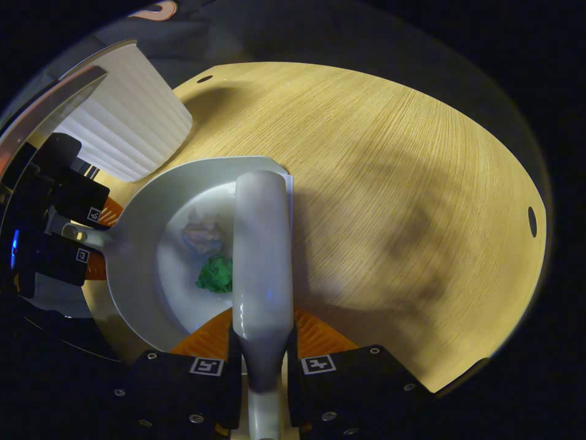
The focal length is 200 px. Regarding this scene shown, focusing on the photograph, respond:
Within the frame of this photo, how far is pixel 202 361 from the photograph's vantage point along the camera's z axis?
0.187ft

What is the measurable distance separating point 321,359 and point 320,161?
232mm

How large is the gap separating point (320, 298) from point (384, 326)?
80 mm

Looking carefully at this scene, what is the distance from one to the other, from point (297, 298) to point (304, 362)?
0.118 metres

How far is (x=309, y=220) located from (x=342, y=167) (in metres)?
0.089

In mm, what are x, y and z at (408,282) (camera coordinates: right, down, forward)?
(125, 71, 171)

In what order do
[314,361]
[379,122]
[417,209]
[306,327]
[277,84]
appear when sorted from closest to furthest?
[314,361]
[306,327]
[417,209]
[379,122]
[277,84]

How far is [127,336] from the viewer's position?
16.6 centimetres

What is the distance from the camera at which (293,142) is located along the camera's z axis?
0.255 m

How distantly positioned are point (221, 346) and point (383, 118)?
14.38 inches

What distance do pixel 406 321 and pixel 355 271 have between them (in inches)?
3.62

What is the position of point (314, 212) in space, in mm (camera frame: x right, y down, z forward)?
(24, -9, 213)

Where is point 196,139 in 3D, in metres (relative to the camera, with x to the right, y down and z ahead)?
(-0.159, -0.163, 0.283)

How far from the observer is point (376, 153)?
231mm

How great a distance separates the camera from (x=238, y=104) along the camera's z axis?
0.308 m

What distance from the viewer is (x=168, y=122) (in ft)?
0.721

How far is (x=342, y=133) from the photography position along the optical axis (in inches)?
9.86

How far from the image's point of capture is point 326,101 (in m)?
0.283

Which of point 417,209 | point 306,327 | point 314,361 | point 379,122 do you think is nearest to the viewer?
point 314,361

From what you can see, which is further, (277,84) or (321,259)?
(277,84)

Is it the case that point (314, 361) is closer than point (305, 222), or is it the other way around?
point (314, 361)

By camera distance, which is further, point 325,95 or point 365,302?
point 325,95

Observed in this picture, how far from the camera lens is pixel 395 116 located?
252 mm
